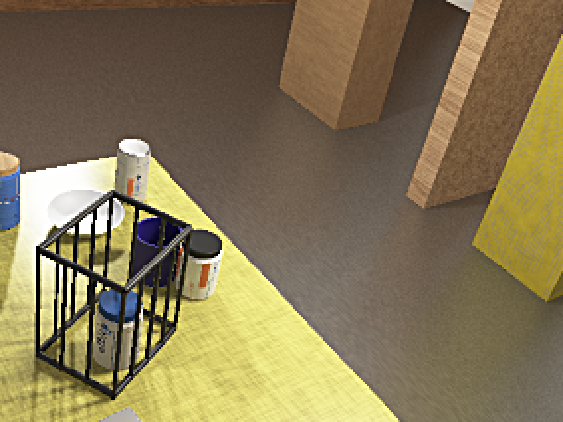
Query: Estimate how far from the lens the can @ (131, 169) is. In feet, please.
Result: 5
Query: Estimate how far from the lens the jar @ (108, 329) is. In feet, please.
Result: 4
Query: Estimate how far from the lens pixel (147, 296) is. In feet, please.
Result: 4
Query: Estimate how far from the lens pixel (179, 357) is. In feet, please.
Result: 4
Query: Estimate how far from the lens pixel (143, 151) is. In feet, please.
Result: 5
